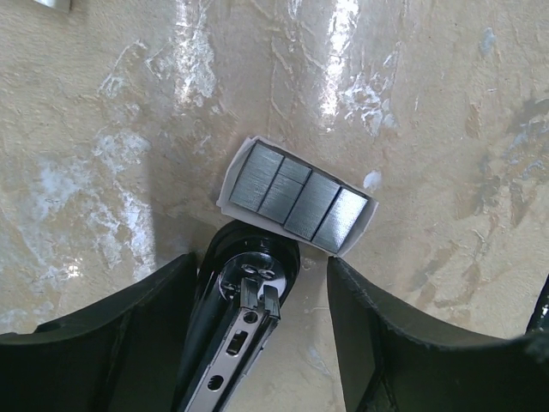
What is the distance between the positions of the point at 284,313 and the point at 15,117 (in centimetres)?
13.9

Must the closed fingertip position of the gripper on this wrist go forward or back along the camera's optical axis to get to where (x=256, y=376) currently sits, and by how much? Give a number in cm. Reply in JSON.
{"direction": "forward", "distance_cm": 3.0}

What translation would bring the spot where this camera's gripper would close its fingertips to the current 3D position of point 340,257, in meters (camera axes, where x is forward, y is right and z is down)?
(0.003, 0.036, -0.002)

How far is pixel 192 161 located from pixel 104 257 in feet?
0.19

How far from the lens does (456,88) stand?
13.7cm

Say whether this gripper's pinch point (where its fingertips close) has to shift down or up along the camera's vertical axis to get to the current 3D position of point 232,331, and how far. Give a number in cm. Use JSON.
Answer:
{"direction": "down", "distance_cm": 2.0}

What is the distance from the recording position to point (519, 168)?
15.2 centimetres

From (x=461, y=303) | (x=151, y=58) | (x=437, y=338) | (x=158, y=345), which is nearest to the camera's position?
(x=437, y=338)

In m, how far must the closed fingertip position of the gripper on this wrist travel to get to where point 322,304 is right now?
0.04

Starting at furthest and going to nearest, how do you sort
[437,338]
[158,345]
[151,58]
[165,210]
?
[165,210], [151,58], [158,345], [437,338]

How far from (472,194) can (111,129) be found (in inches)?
6.25

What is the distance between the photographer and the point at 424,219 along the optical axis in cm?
15.6

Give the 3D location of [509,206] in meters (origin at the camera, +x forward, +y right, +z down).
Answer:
(0.159, 0.110, -0.001)

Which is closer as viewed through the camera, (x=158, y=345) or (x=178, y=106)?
(x=158, y=345)

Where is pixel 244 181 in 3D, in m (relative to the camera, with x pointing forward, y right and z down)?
(0.133, -0.014, -0.011)

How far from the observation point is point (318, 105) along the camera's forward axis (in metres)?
0.13

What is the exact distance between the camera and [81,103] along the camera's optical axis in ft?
0.41

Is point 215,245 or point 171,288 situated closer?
point 171,288

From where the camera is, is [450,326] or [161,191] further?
[161,191]

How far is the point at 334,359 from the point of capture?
0.18 meters

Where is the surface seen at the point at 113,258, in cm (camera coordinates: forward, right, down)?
(14.7, -7.3, 2.2)

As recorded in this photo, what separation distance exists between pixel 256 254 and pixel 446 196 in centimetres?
9.2

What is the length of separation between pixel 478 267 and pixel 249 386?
136 millimetres

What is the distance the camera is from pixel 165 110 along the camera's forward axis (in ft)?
0.42

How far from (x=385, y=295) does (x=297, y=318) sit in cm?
7.9

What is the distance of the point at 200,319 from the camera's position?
137 mm

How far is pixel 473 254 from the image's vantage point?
0.17 metres
